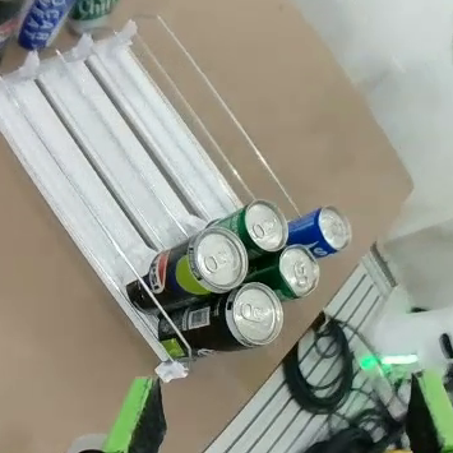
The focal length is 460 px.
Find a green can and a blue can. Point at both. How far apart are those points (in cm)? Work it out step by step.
Green can: pixel (260, 223), depth ≈ 42.1 cm
Blue can: pixel (323, 230), depth ≈ 47.1 cm
Offset in the image plane ≈ 7.0 cm
Depth offset = 47.1 - 42.1 = 5.0 cm
Total distance = √(offset in the image plane² + depth offset²) = √(7.0² + 5.0²) = 8.6 cm
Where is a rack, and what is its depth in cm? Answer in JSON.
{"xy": [121, 169], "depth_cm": 51.0}
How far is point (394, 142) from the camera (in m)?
1.869
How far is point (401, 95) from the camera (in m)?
1.721
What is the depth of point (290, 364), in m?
0.756
